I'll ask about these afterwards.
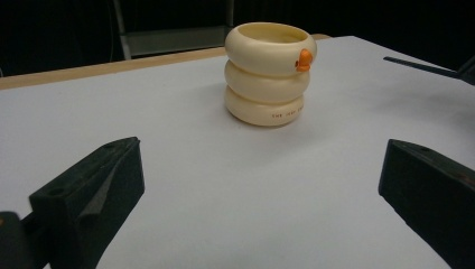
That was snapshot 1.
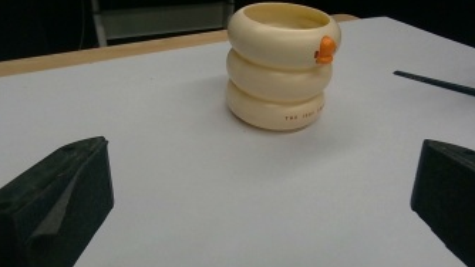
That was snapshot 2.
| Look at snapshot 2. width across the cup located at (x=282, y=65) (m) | 0.096 |
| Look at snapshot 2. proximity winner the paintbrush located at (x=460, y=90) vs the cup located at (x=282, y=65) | cup |
